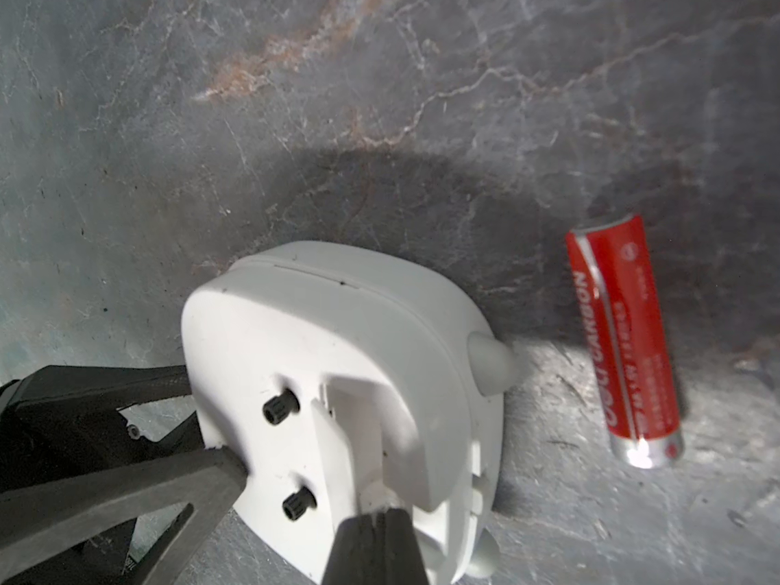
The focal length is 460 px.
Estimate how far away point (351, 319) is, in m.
0.103
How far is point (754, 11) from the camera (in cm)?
7.2
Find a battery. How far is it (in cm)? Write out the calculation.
Pixel: (608, 247)
Opposite edges: (601, 224), (652, 468)
Apparent size = sqrt((652 - 601)^2 + (468 - 224)^2) = 249 px
Physical size ≈ 4.8 cm
Distance = focal length * physical size / apparent size = 460 * 4.8 / 249 = 8.9 cm
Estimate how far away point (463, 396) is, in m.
0.106
